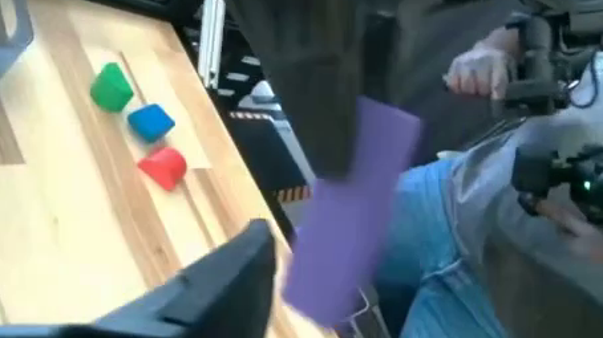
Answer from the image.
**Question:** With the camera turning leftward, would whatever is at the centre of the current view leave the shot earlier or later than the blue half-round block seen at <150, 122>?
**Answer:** Earlier

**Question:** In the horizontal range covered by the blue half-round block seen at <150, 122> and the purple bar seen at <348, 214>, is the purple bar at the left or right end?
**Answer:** Right

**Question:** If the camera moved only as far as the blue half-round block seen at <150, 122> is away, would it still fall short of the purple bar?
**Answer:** No

